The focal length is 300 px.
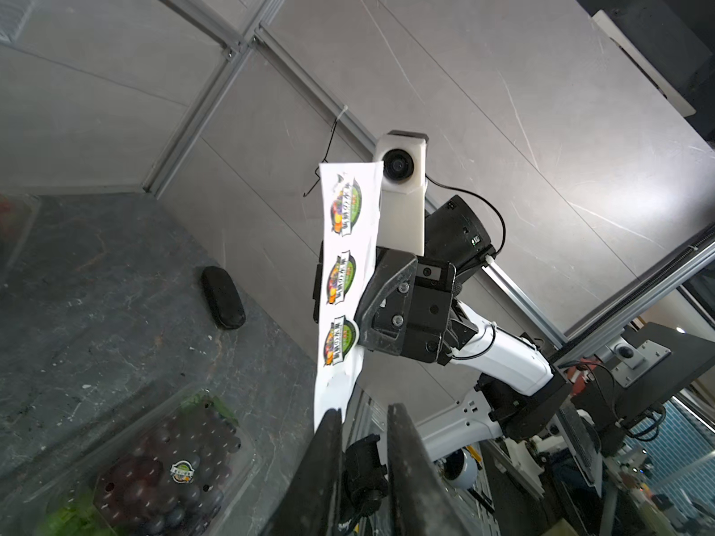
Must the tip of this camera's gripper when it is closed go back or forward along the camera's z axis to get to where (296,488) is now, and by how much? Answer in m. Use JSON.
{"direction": "back", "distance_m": 0.032}

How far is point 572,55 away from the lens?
0.589 metres

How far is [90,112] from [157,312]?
371 millimetres

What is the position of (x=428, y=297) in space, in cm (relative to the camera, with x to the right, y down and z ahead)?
(5.1, 1.9, 21.5)

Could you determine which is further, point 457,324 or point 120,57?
point 120,57

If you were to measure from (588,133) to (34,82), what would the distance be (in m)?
1.001

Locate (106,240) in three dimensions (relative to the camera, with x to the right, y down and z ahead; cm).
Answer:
(-48.5, -5.2, 59.2)

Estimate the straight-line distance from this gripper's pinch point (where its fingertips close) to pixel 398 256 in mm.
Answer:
115

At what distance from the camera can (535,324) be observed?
719 mm

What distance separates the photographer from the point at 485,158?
0.667 metres

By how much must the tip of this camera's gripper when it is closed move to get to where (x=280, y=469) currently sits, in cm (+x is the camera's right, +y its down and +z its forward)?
(-13.5, 28.0, 44.1)

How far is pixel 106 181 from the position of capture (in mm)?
703

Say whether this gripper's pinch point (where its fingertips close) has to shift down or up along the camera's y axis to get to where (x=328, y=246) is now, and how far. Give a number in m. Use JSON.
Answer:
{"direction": "up", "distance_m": 0.055}

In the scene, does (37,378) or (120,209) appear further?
(120,209)

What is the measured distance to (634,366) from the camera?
64.3 centimetres

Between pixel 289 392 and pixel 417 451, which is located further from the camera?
pixel 289 392

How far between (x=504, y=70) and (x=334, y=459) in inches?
30.43

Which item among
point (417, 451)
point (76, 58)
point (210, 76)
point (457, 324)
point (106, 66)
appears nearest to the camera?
point (417, 451)

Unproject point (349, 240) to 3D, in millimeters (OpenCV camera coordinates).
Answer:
(-3, -12, 129)

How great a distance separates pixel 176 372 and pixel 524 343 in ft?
1.818

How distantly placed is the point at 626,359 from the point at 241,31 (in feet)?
3.643

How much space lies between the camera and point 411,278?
0.198 metres

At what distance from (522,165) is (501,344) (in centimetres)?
44.4

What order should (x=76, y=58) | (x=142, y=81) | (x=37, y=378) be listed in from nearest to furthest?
(x=37, y=378) < (x=76, y=58) < (x=142, y=81)

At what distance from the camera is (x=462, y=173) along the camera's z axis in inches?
26.92

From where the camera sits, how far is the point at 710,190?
0.588m

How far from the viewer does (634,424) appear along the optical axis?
0.546m
